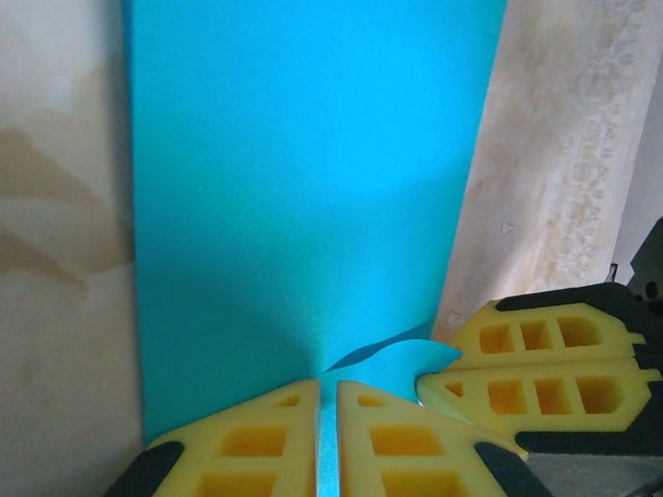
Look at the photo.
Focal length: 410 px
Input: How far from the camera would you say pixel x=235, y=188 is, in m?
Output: 0.068
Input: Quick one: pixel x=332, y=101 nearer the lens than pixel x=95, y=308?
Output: No.
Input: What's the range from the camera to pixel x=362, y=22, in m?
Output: 0.079
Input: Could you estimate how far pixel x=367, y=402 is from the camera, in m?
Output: 0.081
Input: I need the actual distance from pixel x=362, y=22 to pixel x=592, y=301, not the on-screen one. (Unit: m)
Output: 0.109
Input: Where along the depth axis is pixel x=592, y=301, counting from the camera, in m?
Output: 0.127
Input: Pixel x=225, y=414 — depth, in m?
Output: 0.074
